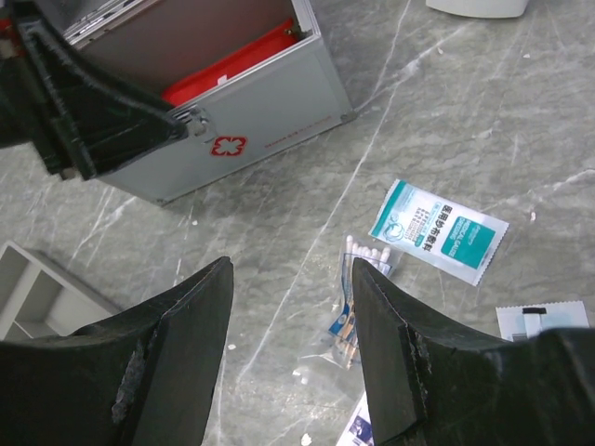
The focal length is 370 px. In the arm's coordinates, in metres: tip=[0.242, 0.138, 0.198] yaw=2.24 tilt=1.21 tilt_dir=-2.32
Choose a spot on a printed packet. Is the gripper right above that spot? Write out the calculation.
Printed packet: at (447, 234)
Going straight down, the gripper lands at: (382, 303)
Gap right in the picture ≈ 0.059 m
Gap up in the picture ≈ 0.055 m
Picture right, in the arm's axes = (cos(yaw), sin(yaw)) = (cos(2.24), sin(2.24)) = (-0.620, 0.784)
Picture up, in the arm's axes = (-sin(yaw), cos(yaw)) = (-0.784, -0.620)
Move = gap right × picture right + gap up × picture up = 0.059 × (-0.620, 0.784) + 0.055 × (-0.784, -0.620) = (-0.080, 0.012) m
Target = tip + move = (0.242, 0.138) + (-0.080, 0.012) = (0.162, 0.150) m
Distance to move = √((-0.080)² + 0.012²) = 0.081 m
Lined up (within 0.02 m)? 0.081 ≥ 0.02, so no
